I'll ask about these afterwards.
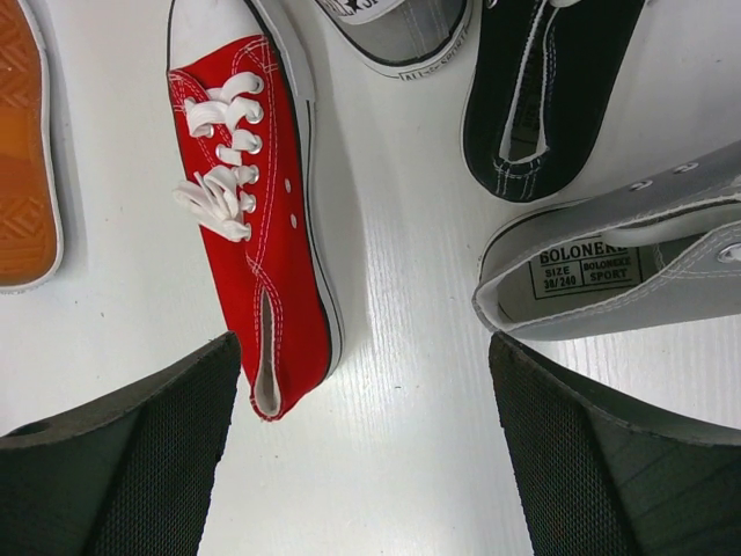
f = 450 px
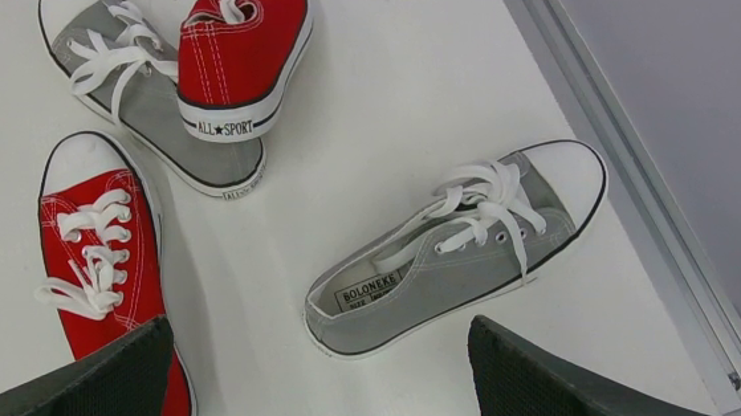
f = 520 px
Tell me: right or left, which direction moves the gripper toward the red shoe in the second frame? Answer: left
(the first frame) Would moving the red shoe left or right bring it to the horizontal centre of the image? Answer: right
